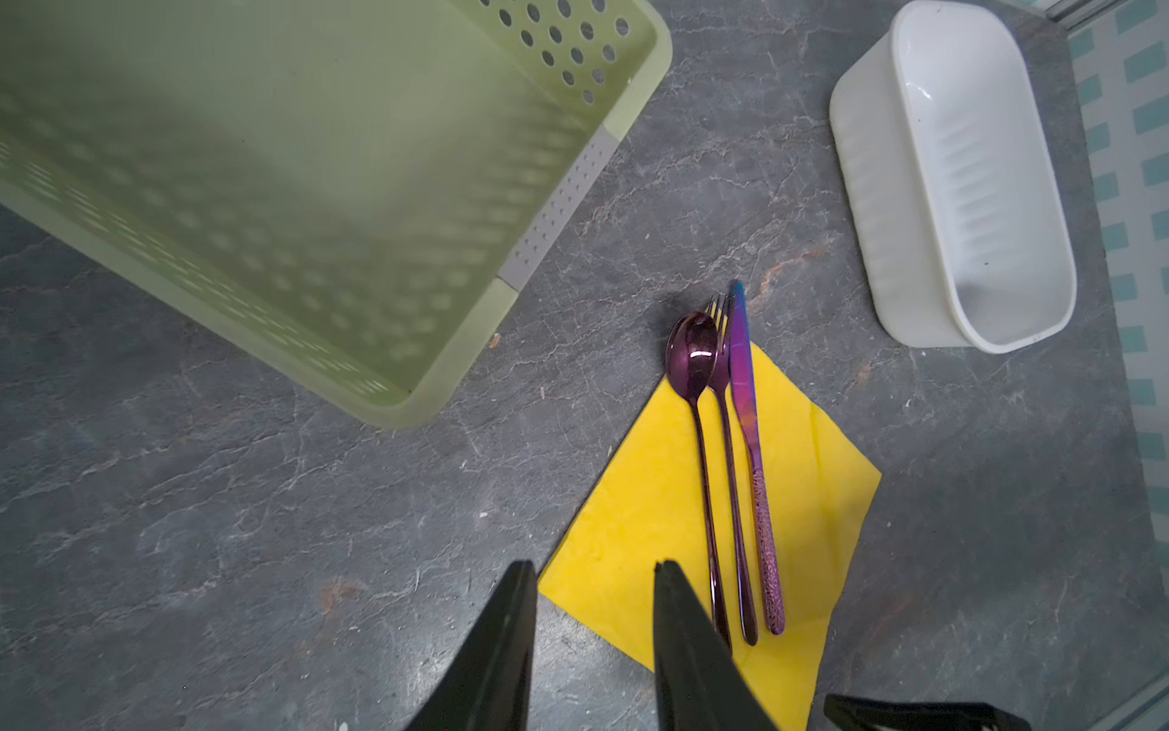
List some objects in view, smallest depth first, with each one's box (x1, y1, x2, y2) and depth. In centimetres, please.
- green plastic basket: [0, 0, 672, 427], 21.5 cm
- purple metal spoon: [666, 312, 731, 648], 25.4 cm
- yellow napkin: [539, 347, 880, 731], 25.4 cm
- purple metal fork: [707, 295, 758, 646], 27.8 cm
- purple metal knife: [728, 281, 785, 635], 28.5 cm
- white plastic container: [830, 0, 1076, 353], 38.4 cm

